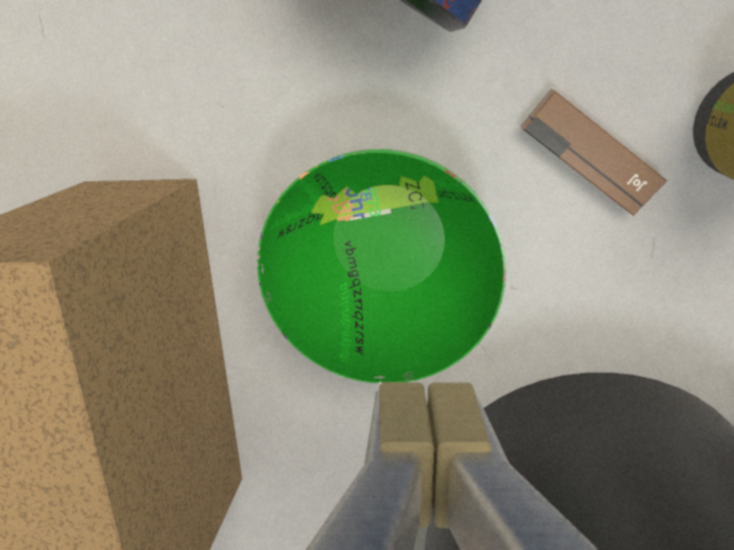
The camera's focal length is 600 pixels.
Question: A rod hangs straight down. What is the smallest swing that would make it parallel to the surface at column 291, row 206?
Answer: about 21°

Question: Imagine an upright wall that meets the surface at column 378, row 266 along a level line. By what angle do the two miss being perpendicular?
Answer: about 0°

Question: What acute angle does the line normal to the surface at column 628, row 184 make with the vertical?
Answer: about 0°

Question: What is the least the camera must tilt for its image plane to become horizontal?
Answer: about 22°

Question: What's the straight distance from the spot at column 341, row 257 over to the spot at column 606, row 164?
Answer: about 0.137 metres

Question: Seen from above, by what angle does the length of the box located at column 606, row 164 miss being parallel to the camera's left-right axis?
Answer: about 36°

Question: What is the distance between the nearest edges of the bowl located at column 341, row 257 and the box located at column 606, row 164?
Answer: about 0.042 metres

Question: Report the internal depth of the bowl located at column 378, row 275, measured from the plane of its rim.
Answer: about 0.051 metres

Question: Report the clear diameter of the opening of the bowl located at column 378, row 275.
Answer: about 0.108 metres

